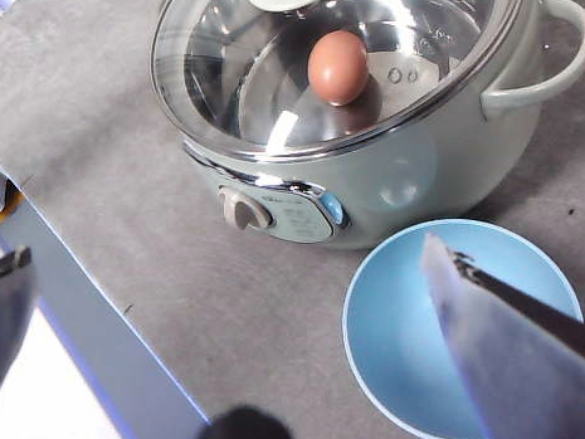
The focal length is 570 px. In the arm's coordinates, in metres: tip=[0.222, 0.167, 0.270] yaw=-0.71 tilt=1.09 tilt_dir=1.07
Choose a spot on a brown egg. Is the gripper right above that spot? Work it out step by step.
Brown egg: pixel (339, 67)
Going straight down, the gripper lands: below the picture
Offset right in the picture ≈ 0.012 m
Offset up in the picture ≈ 0.220 m
Picture right, in the arm's axes = (cos(yaw), sin(yaw)) = (cos(-0.71), sin(-0.71)) = (0.758, -0.652)
Picture up, in the arm's axes = (-sin(yaw), cos(yaw)) = (0.652, 0.758)
Move = offset right × picture right + offset up × picture up = 0.012 × (0.758, -0.652) + 0.220 × (0.652, 0.758) = (0.153, 0.159) m
New position = tip + move = (0.222, 0.167) + (0.153, 0.159) = (0.375, 0.326) m
Distance to move = √(0.153² + 0.159²) = 0.221 m
Lined up (within 0.02 m)? 0.221 ≥ 0.02, so no
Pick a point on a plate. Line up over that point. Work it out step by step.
Plate: pixel (396, 337)
Going straight down, the gripper lands: below the picture
Offset right in the picture ≈ 0.012 m
Offset up in the picture ≈ 0.066 m
Picture right, in the arm's axes = (cos(yaw), sin(yaw)) = (cos(-0.71), sin(-0.71)) = (0.758, -0.652)
Picture up, in the arm's axes = (-sin(yaw), cos(yaw)) = (0.652, 0.758)
Move = offset right × picture right + offset up × picture up = 0.012 × (0.758, -0.652) + 0.066 × (0.652, 0.758) = (0.052, 0.042) m
New position = tip + move = (0.222, 0.167) + (0.052, 0.042) = (0.274, 0.209) m
Distance to move = √(0.052² + 0.042²) = 0.067 m
Lined up to begin with (within 0.02 m)? 0.067 ≥ 0.02, so no
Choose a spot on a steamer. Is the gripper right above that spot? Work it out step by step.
Steamer: pixel (365, 156)
Going straight down, the gripper lands: below the picture
Offset right in the picture ≈ 0.023 m
Offset up in the picture ≈ 0.121 m
Picture right, in the arm's axes = (cos(yaw), sin(yaw)) = (cos(-0.71), sin(-0.71)) = (0.758, -0.652)
Picture up, in the arm's axes = (-sin(yaw), cos(yaw)) = (0.652, 0.758)
Move = offset right × picture right + offset up × picture up = 0.023 × (0.758, -0.652) + 0.121 × (0.652, 0.758) = (0.096, 0.077) m
New position = tip + move = (0.222, 0.167) + (0.096, 0.077) = (0.318, 0.244) m
Distance to move = √(0.096² + 0.077²) = 0.123 m
Lined up (within 0.02 m)? 0.123 ≥ 0.02, so no
